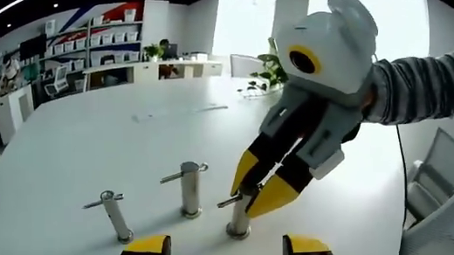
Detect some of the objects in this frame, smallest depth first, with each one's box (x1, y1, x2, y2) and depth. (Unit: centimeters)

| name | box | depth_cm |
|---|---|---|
| green potted plant | [247, 38, 288, 91] | 75.3 |
| gray mesh chair | [230, 54, 264, 78] | 162.6 |
| white cabinet | [133, 62, 158, 83] | 242.2 |
| green potted plant | [143, 44, 164, 62] | 275.9 |
| white storage bin | [90, 35, 101, 46] | 313.1 |
| white storage bin | [124, 9, 136, 23] | 343.1 |
| white storage bin | [91, 57, 101, 67] | 343.6 |
| white storage bin | [114, 32, 125, 43] | 354.4 |
| white storage bin | [115, 52, 125, 63] | 383.1 |
| white storage bin | [128, 52, 140, 62] | 404.6 |

